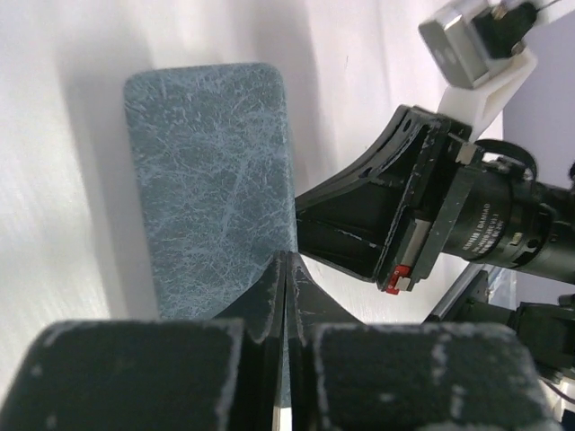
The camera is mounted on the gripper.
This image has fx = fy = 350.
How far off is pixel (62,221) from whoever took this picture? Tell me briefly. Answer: 155 mm or so.
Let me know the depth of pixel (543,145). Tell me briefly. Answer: Somewhere near 625 mm.
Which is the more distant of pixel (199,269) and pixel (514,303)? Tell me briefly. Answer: Pixel (514,303).
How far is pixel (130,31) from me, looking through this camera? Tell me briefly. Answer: Roughly 167 mm.
